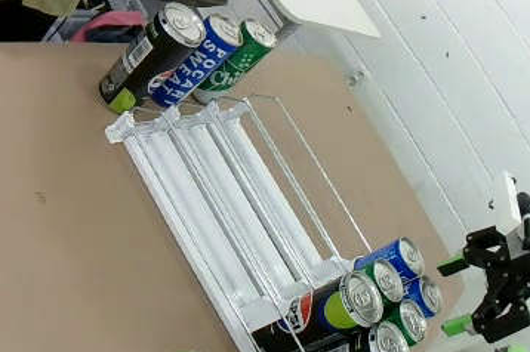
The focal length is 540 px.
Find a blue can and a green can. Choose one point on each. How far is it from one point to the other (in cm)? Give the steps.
Blue can: pixel (222, 33), depth: about 59.1 cm
Green can: pixel (259, 40), depth: about 64.7 cm
Offset across the image: about 4.2 cm
Depth offset = 64.7 - 59.1 = 5.6 cm
Total distance = sqrt(offset across the image^2 + depth offset^2) = sqrt(4.2^2 + 5.6^2) = 7.0 cm
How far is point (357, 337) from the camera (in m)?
0.491
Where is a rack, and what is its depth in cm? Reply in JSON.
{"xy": [259, 247], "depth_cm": 65.1}
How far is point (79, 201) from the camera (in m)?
0.501
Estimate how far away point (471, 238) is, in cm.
62.7
